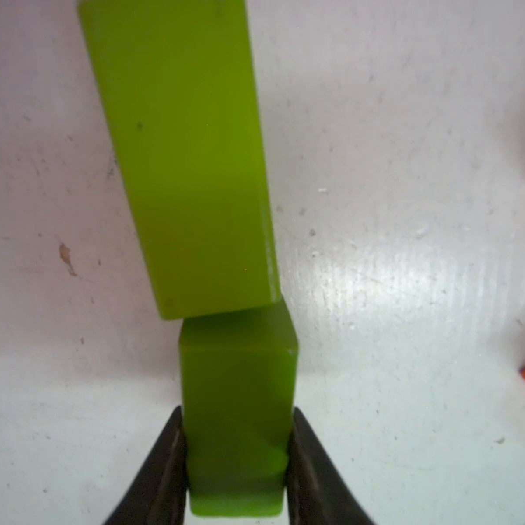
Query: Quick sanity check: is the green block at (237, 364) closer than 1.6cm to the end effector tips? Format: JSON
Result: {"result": false}
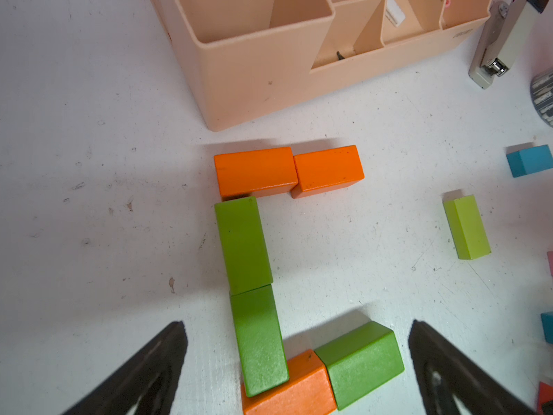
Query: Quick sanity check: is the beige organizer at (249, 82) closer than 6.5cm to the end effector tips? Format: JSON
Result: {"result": false}
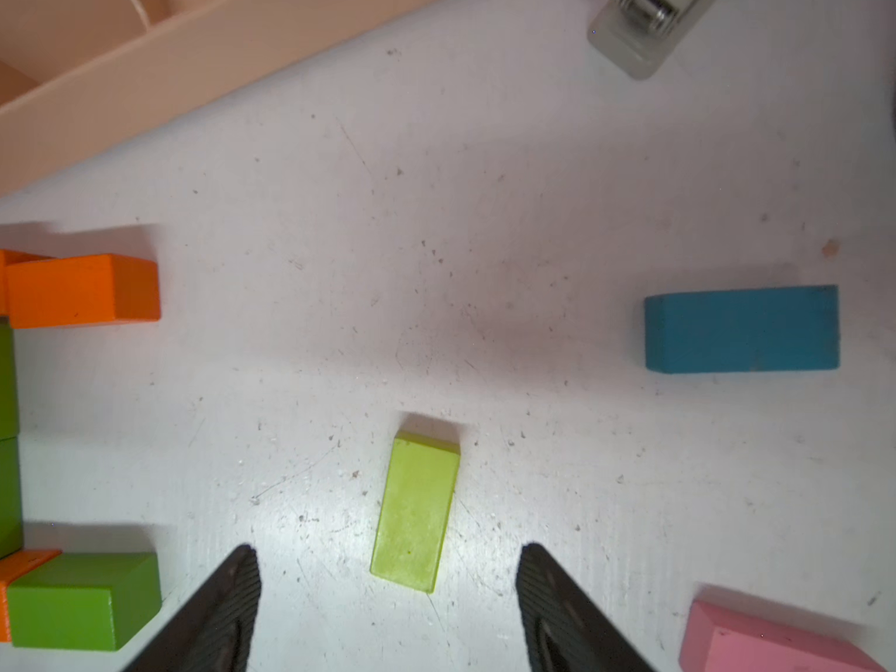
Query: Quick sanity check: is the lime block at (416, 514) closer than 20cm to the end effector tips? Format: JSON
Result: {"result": true}
